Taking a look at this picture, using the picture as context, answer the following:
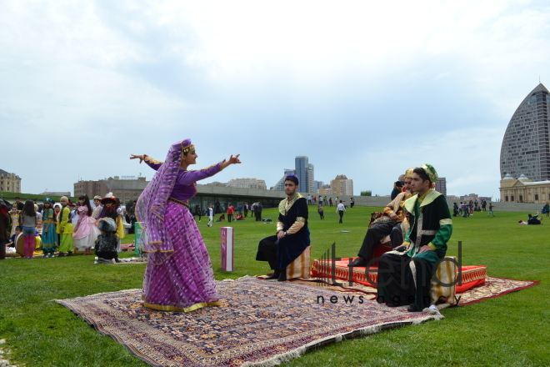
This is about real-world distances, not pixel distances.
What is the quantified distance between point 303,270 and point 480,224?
67.9 feet

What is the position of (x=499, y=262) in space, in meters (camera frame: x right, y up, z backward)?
(5.06, -1.77, -9.13)

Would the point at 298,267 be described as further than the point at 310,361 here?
Yes

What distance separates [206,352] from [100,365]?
833 millimetres

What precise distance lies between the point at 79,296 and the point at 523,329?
18.5ft

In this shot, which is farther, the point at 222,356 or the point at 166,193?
the point at 166,193

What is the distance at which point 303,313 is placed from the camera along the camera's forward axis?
477 centimetres

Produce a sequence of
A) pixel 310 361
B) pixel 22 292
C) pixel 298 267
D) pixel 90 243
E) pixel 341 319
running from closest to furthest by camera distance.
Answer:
pixel 310 361, pixel 341 319, pixel 22 292, pixel 298 267, pixel 90 243

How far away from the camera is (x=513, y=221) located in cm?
2739

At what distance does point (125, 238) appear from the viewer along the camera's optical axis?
18547 millimetres

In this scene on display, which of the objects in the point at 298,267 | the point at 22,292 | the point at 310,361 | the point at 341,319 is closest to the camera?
the point at 310,361

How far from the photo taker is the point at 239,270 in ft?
28.3

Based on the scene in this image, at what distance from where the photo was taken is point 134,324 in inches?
171

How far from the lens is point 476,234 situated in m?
17.2

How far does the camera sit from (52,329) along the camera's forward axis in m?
4.17

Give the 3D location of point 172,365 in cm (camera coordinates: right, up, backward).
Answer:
(-80, -142, -316)

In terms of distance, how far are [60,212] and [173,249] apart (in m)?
8.73

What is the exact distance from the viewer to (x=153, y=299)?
16.5 ft

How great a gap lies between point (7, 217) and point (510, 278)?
1232cm

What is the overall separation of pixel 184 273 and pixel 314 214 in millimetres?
32816

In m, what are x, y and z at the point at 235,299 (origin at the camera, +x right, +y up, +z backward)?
(-0.54, -1.59, -5.57)

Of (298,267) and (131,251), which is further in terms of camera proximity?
(131,251)

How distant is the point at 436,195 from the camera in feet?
17.8
